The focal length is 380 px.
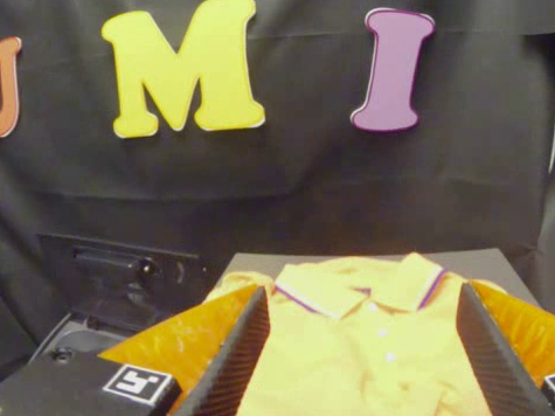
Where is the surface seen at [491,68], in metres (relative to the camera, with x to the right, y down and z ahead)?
(0.420, -0.313, 0.612)

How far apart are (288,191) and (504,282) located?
21.29 inches

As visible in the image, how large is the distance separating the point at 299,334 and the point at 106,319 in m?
0.515

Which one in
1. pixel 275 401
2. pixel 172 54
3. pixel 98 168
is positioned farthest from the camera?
pixel 98 168

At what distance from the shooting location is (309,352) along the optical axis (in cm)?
28.4

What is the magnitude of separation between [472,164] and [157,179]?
2.334ft

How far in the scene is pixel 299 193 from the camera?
836mm

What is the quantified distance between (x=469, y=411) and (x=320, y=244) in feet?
2.307

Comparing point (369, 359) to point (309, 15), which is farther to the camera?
point (309, 15)

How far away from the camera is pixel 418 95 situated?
70.9 cm

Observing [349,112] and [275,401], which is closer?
[275,401]

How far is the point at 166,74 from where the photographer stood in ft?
2.418

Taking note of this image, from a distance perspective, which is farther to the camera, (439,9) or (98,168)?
(98,168)

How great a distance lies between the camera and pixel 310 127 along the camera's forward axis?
0.763 m

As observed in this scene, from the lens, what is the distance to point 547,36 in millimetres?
514

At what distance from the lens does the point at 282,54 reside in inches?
27.43

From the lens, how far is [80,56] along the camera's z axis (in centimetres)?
74.9

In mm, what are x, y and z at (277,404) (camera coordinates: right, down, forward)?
(-11, 166, 239)

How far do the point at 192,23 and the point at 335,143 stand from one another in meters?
0.425

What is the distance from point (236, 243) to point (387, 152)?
0.433 meters

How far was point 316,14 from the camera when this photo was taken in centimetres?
65.1

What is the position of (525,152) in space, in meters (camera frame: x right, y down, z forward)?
(0.495, -0.114, 0.634)

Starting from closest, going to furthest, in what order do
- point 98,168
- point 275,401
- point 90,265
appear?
1. point 275,401
2. point 90,265
3. point 98,168
